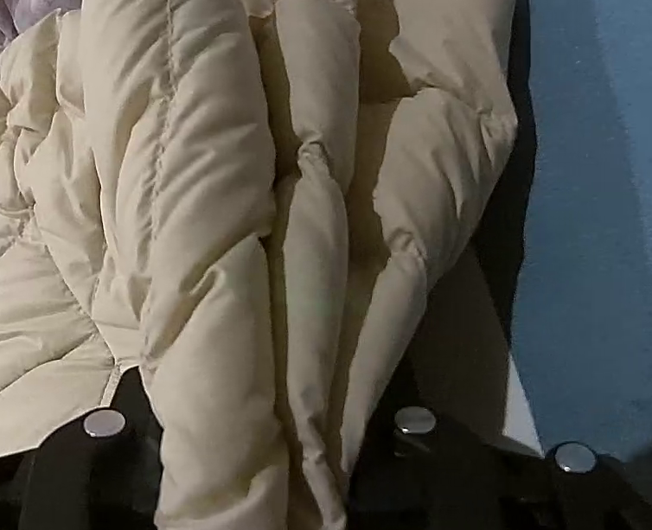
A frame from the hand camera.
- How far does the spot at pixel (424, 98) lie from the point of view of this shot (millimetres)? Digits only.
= 113
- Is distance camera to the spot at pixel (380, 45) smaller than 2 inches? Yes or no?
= No
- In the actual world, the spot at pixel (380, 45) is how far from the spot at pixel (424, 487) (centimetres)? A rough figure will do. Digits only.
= 10
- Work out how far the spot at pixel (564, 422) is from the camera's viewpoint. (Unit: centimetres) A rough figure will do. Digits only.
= 10
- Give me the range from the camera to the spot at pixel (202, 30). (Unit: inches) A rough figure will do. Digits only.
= 4
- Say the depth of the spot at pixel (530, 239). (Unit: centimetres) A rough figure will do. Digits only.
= 12
